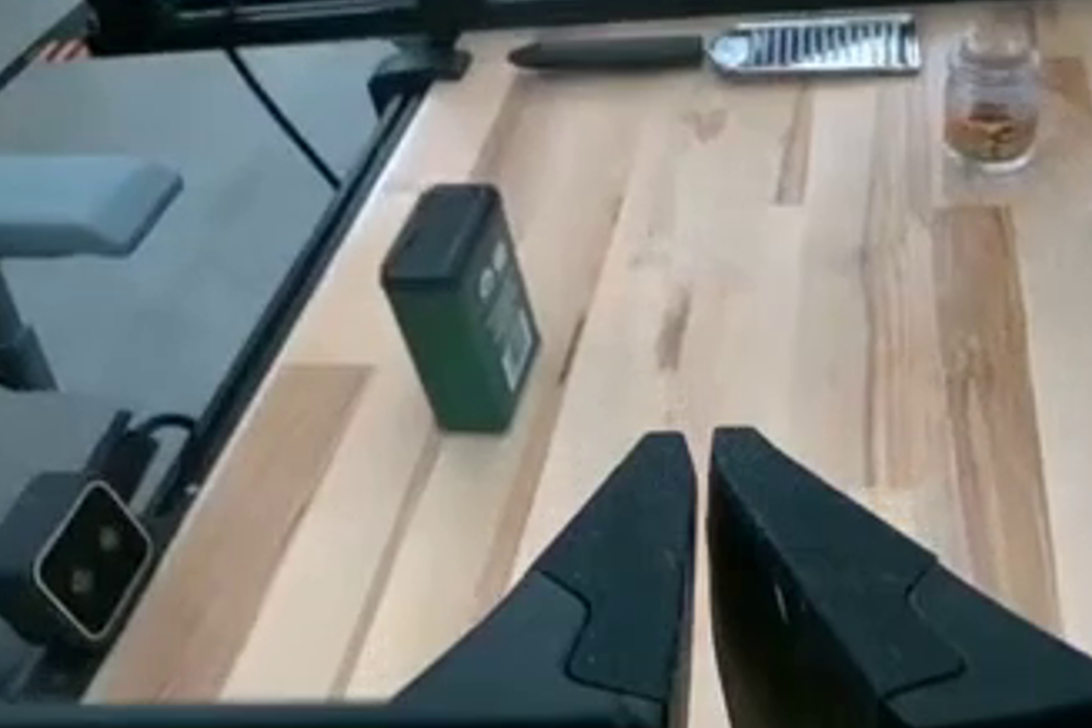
**Point to the dark green tin, then give the depth in mm.**
459,305, 385 mm

**Where in the image can you see the metal grater?**
809,45

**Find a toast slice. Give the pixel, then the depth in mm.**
Not visible.

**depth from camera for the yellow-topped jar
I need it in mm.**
No yellow-topped jar in this image.

